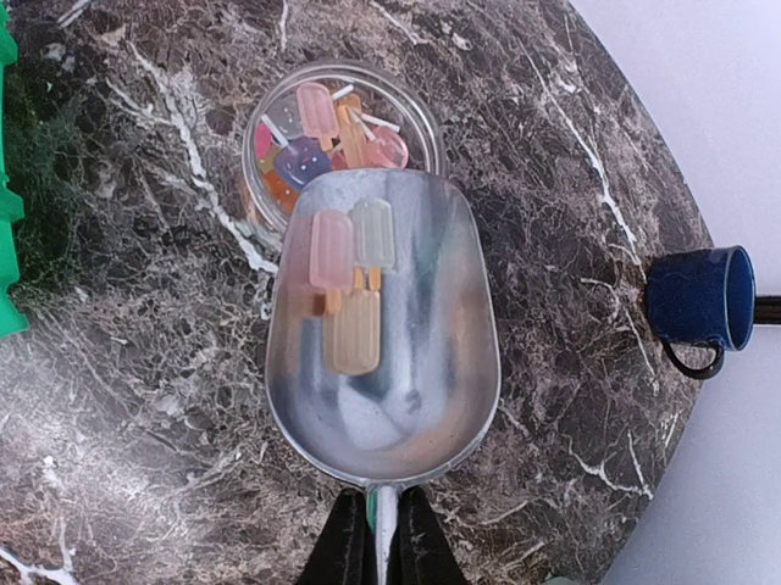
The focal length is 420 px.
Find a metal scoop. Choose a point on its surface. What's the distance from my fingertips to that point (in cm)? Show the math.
Where the fingertips would meet: pixel (380, 505), depth ≈ 9.4 cm
Metal scoop: pixel (386, 429), depth ≈ 9.0 cm
Ahead = object depth − fingertip depth = 9.0 − 9.4 = -0.4 cm
Right of the fingertips ≈ 0.1 cm
Down from the fingertips ≈ -2.1 cm
Straight-line distance = √(ahead² + right² + down²) = √((-0.4)² + 0.1² + (-2.1)²) = 2.1 cm
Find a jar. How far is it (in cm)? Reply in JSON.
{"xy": [388, 102], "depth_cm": 17.7}
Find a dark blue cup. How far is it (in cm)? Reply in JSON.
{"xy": [701, 293], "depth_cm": 26.7}
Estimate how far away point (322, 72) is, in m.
0.164
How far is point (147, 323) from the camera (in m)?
0.179
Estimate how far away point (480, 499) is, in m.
0.251
